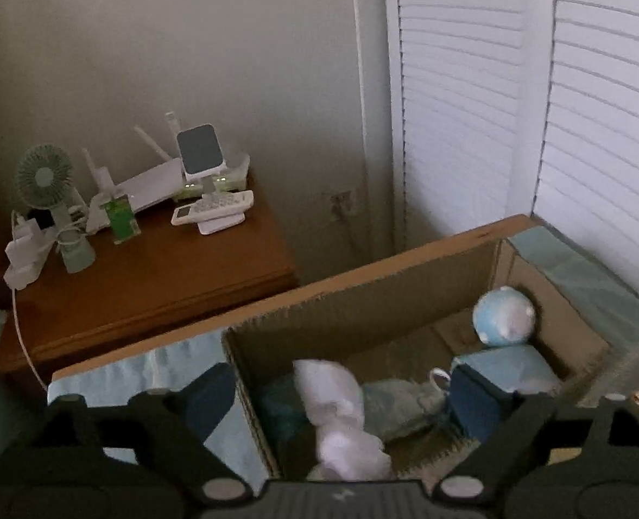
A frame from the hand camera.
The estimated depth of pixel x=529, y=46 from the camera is 0.369 meters.
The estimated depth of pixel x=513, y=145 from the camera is 0.508 meters.
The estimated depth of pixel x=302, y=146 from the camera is 0.861 meters.
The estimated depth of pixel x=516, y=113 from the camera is 0.478 meters.
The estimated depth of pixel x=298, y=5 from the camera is 0.688 meters.
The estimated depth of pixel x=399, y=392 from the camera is 0.251 meters.
